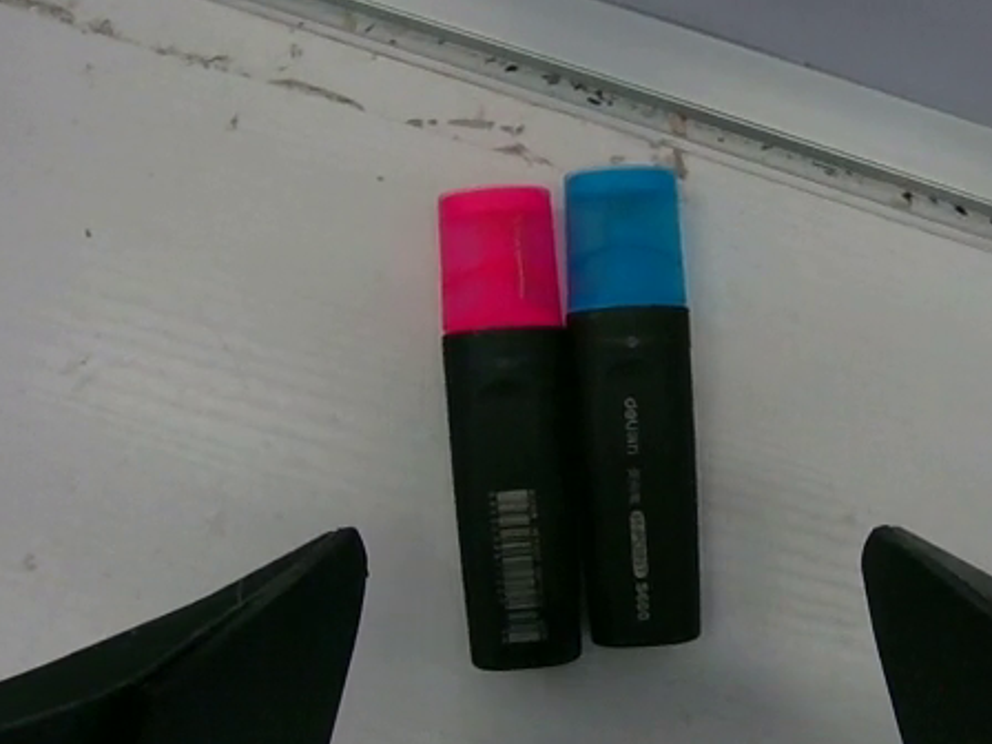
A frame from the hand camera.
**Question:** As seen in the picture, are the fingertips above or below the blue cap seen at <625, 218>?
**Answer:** The fingertips appear below the blue cap seen at <625, 218> in the picture.

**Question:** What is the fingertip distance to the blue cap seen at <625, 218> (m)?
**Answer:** 0.072 metres in a straight line.

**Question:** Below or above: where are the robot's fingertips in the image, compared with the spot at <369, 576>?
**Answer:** The robot's fingertips appear above the spot at <369, 576> in the image.

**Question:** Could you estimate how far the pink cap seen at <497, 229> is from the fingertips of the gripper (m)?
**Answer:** My estimate: 0.073 metres.

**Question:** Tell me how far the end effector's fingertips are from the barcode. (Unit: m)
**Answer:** The fingertips are 0.043 metres from the barcode.

